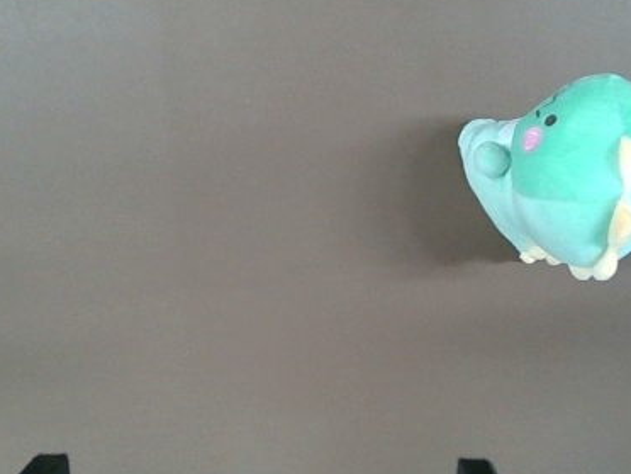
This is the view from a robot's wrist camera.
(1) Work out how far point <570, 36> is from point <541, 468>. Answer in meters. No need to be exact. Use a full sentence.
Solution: The 3D distance between point <570, 36> and point <541, 468> comes to 0.41 m.
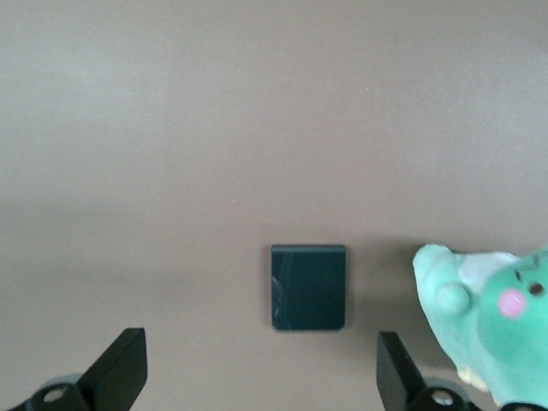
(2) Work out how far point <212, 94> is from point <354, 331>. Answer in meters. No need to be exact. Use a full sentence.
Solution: The 3D distance between point <212, 94> and point <354, 331> comes to 0.27 m.
